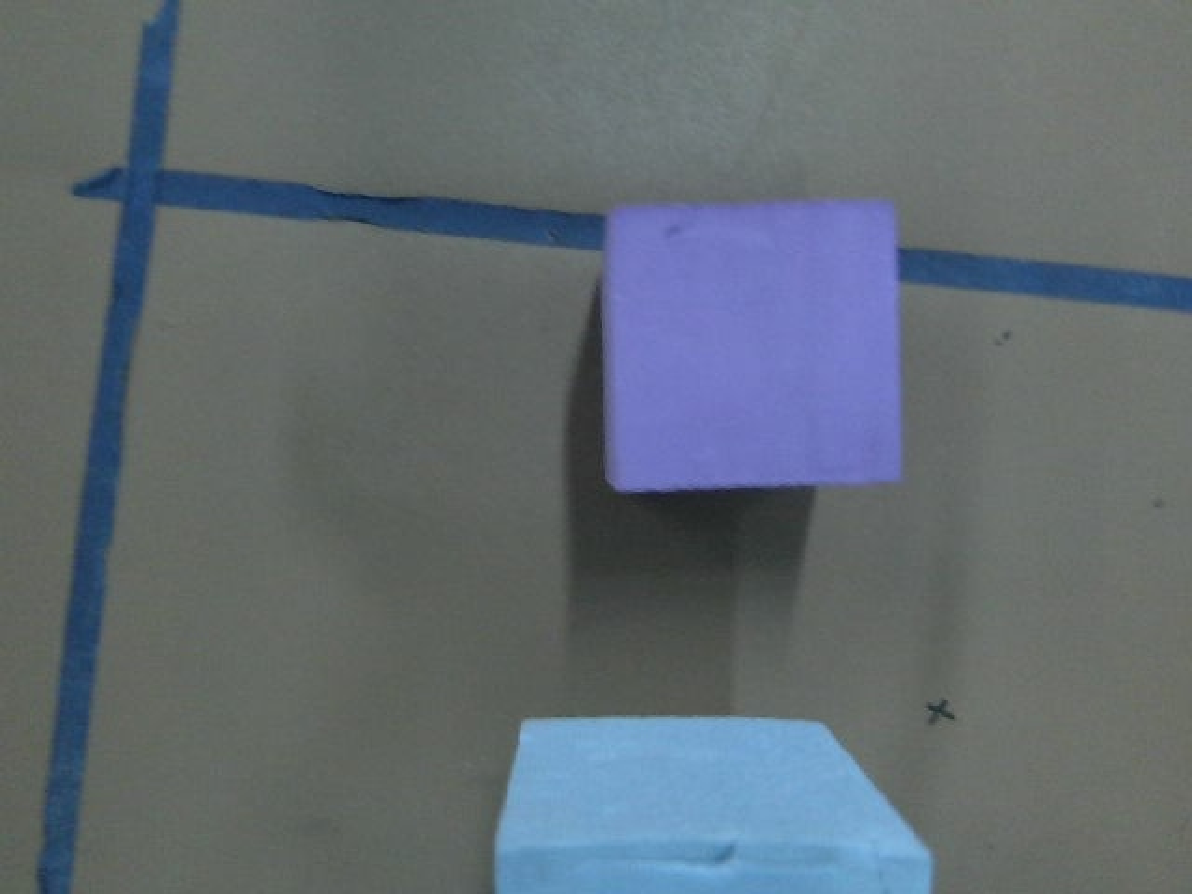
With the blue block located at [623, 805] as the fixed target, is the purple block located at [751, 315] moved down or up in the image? down
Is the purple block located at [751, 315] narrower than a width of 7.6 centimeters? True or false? true
